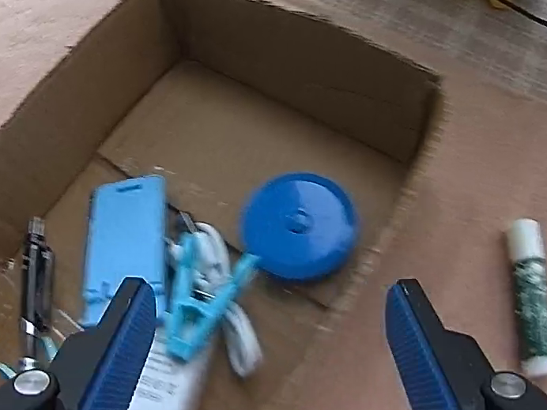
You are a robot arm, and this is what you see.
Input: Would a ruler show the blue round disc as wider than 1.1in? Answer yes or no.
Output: yes
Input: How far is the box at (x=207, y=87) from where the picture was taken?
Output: about 10.8in
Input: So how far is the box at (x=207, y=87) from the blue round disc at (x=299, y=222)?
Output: about 4.1in
